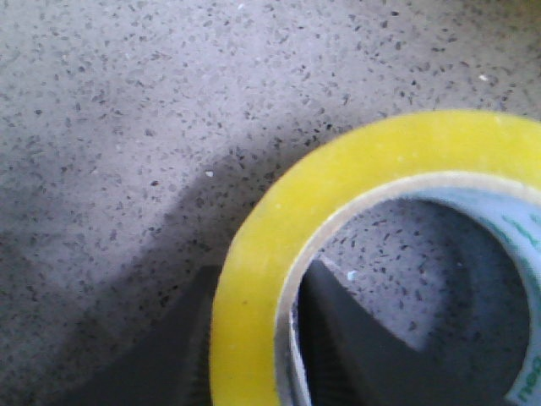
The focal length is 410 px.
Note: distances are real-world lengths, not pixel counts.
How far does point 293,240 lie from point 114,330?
0.095 m

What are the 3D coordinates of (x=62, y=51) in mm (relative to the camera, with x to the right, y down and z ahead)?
(-81, -52, 163)

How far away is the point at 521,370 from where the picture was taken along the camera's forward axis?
128 mm

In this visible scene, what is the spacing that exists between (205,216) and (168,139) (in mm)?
32

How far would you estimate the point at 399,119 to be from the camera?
0.092m

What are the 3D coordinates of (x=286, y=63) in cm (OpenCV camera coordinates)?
(0.6, -4.5, 15.6)

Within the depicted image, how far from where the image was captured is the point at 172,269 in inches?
5.96

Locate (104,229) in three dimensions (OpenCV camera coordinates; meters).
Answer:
(-0.062, 0.017, 0.155)

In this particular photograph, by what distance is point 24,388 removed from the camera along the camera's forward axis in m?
0.150

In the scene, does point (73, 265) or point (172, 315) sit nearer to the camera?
point (172, 315)

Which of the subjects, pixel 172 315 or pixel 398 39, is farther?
pixel 398 39

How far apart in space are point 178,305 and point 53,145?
0.105 metres

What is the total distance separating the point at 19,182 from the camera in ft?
0.524

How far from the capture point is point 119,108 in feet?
0.522

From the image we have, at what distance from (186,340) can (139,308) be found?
0.284ft

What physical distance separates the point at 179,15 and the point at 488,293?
5.87 inches

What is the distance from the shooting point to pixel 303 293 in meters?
0.100

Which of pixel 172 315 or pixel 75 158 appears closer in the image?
pixel 172 315

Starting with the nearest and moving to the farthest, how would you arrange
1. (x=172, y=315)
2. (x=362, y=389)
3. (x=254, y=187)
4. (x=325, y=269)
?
(x=362, y=389), (x=172, y=315), (x=325, y=269), (x=254, y=187)

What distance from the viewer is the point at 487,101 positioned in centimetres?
14.7

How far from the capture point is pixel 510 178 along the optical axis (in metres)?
0.090

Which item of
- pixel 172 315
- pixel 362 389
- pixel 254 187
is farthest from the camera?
pixel 254 187

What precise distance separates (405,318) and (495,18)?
0.110m
